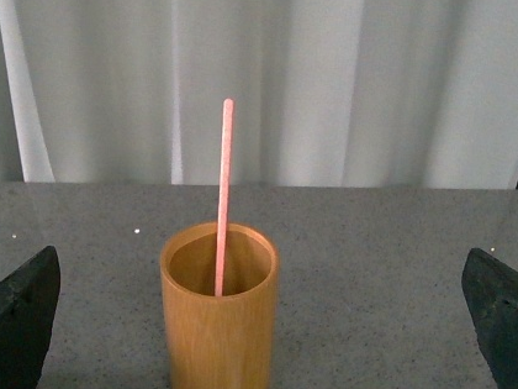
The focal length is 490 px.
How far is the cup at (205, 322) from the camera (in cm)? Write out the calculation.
Actual span ≈ 7.4 cm
Opposite edges: (165, 322), (273, 322)
Span in pixels = 273 - 165 = 108 px
Distance = focal length × actual span / span in pixels = 490 × 7.4 / 108 = 33.6 cm
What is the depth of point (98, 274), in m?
0.51
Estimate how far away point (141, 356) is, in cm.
42.1
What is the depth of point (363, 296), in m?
0.48
